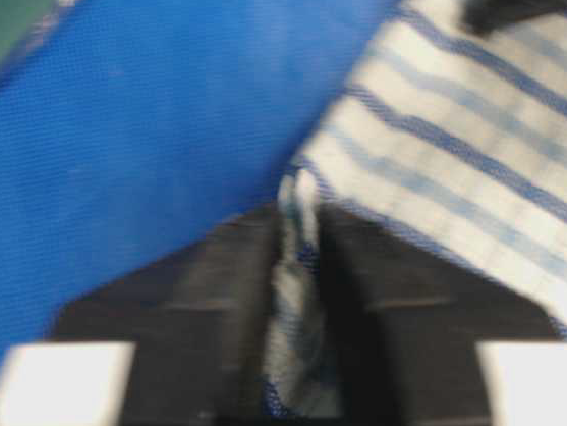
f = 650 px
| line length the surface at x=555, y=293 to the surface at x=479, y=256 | 0.022 m. |
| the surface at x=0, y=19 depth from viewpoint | 0.169 m. |
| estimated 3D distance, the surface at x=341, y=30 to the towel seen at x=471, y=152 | 0.049 m. |
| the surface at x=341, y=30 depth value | 0.174 m. |
